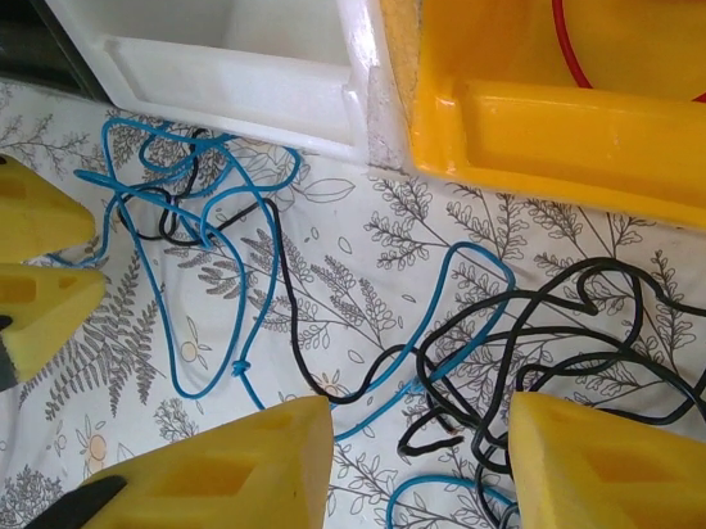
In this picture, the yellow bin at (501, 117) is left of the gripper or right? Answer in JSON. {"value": "right"}
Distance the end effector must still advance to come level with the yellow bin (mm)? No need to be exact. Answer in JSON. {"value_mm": 35}
